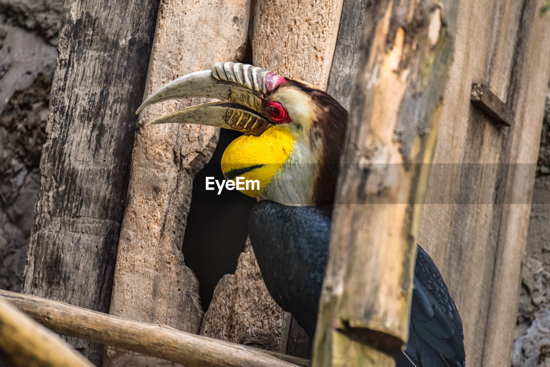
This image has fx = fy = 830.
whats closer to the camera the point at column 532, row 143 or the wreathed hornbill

The wreathed hornbill

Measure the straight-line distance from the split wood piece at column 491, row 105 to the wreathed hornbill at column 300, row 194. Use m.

0.37 m

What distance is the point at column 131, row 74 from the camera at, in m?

1.30 m

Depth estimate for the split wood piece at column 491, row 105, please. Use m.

1.25 m

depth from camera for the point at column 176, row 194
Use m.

1.22 m

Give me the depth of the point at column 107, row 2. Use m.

1.32 m

